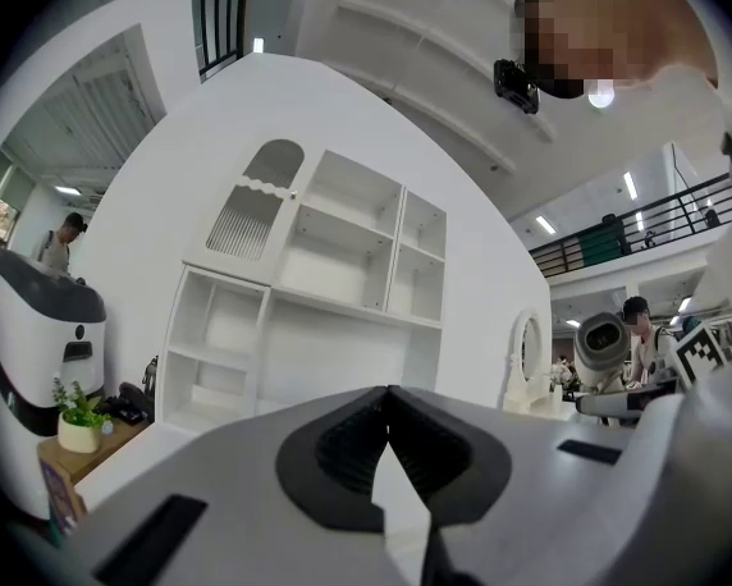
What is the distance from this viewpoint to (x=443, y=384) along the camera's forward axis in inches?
38.73

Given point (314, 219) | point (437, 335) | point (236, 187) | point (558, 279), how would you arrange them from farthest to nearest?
1. point (558, 279)
2. point (437, 335)
3. point (314, 219)
4. point (236, 187)

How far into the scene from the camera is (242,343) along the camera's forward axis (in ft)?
2.446

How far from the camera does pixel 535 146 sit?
3.011 metres

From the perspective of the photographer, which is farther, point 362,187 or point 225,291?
point 362,187

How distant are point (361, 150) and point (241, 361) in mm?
1332

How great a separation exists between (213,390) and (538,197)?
653.8cm

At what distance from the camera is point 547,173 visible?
10.675ft

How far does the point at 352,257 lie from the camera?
0.959 m

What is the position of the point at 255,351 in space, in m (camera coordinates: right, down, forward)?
(-0.327, 0.170, 0.521)

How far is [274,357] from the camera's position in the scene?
2.593 ft

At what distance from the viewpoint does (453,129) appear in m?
3.495

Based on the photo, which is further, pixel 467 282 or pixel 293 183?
pixel 467 282

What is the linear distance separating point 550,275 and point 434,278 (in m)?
4.188

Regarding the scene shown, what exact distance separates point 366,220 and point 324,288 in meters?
0.442

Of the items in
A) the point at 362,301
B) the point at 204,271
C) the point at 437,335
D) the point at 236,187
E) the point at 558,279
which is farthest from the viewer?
the point at 558,279

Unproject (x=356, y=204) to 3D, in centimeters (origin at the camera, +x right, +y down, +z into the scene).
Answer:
(-5.8, -49.0, 101.2)

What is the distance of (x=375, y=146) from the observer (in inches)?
45.83

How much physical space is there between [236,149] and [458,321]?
167.8cm

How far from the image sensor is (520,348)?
3.980 feet

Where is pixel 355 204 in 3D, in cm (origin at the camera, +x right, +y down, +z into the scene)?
(-6.5, -48.9, 100.8)

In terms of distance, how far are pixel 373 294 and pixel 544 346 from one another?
6.828 feet

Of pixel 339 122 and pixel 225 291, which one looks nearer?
pixel 225 291
